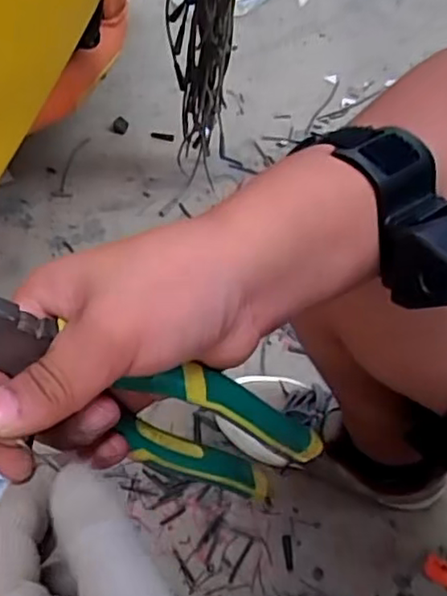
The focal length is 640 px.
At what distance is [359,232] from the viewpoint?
0.30 m

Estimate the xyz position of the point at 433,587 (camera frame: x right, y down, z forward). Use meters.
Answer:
(0.226, 0.319, 0.741)

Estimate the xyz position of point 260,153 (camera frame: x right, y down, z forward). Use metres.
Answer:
(0.053, -0.230, 1.057)

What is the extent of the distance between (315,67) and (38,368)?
107.8cm

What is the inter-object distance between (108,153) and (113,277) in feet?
2.78

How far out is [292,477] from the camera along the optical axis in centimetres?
77.4

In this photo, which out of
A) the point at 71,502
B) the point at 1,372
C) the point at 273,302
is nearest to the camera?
the point at 71,502

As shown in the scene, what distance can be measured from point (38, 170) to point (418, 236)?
83.7cm

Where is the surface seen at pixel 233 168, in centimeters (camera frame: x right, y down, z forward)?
(1.1, -20.4, 104.0)

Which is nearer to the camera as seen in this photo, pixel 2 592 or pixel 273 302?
pixel 2 592

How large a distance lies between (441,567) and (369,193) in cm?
60.4

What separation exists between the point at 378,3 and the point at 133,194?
2.088ft

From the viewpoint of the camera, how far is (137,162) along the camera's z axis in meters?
1.03

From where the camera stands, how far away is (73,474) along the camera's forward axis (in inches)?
9.18

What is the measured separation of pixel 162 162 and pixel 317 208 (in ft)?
2.58

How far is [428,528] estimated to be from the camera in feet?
2.55

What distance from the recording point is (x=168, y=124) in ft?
3.51

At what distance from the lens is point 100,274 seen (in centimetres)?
23.8

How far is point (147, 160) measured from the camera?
1.04 m

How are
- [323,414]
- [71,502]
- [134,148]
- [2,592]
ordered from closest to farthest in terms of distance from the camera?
[2,592], [71,502], [323,414], [134,148]

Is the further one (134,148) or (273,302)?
(134,148)

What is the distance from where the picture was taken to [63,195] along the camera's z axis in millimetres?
989

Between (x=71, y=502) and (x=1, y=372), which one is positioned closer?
(x=71, y=502)
